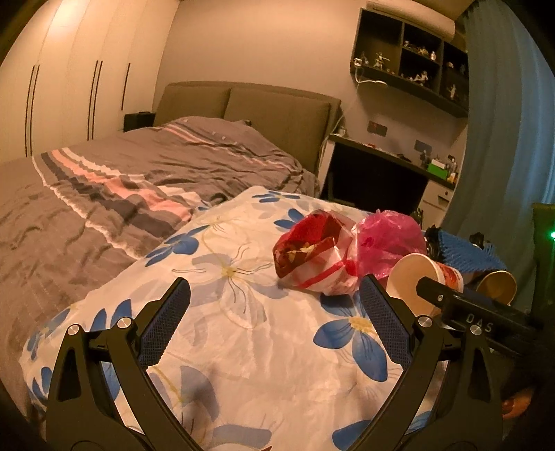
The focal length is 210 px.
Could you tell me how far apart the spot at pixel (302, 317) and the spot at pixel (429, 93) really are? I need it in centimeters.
180.3 centimeters
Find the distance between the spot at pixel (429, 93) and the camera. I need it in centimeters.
105.9 centimeters
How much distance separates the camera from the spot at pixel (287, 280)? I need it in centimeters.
20.0 centimeters
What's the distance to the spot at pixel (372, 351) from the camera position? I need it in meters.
0.144 meters
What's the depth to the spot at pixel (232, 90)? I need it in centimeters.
159.1 centimeters
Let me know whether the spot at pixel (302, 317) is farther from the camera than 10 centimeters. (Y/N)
Y
